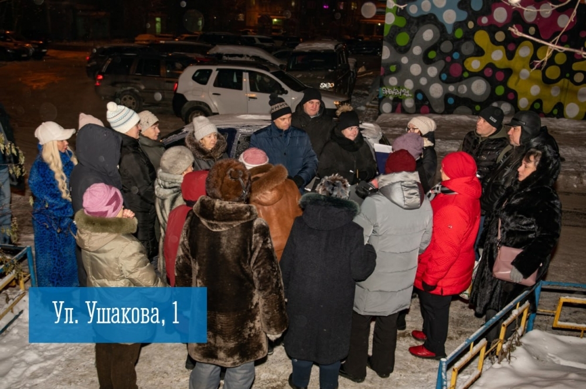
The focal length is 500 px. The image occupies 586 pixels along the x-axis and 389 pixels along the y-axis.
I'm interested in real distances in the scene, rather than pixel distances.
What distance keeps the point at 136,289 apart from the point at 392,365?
232 cm

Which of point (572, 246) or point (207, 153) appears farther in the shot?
point (572, 246)

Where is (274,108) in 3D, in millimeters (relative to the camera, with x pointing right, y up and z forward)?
(-216, 1003, 5832)

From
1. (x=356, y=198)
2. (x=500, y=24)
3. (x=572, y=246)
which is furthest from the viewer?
(x=500, y=24)

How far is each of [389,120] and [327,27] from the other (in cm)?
4612

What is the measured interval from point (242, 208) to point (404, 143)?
2.67m

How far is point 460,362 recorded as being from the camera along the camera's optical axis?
12.0ft

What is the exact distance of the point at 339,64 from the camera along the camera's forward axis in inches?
659

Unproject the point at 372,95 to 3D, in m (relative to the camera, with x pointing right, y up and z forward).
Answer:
(3.07, 3.81, 19.17)

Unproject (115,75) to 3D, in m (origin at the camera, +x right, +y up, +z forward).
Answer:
(-5.43, 3.62, 15.23)

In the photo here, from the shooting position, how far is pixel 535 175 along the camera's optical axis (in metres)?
4.24

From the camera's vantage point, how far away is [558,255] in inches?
280

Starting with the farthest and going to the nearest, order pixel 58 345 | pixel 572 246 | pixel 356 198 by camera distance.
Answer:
pixel 572 246
pixel 356 198
pixel 58 345

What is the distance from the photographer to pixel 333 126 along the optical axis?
20.9ft

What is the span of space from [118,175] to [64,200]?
0.63 meters

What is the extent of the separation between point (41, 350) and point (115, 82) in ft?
39.6

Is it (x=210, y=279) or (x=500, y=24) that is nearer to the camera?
(x=210, y=279)

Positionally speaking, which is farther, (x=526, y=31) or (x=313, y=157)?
(x=526, y=31)

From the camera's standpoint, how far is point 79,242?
11.5 feet

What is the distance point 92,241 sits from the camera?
3457 millimetres

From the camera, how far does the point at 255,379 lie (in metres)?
4.42

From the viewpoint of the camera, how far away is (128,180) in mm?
4980

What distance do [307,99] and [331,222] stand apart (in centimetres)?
336
